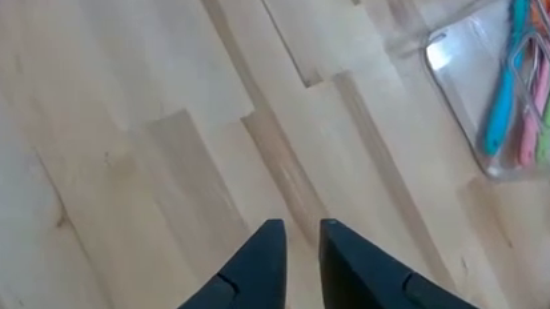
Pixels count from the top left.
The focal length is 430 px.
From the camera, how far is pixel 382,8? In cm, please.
Roughly 36.4cm from the viewpoint.
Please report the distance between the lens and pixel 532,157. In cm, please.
Close to 38.5cm.
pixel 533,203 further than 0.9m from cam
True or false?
False
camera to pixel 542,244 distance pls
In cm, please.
Roughly 39.2cm from the viewpoint.
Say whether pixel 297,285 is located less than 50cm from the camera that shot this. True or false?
True
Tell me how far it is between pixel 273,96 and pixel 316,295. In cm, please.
It comes to 13.6cm.
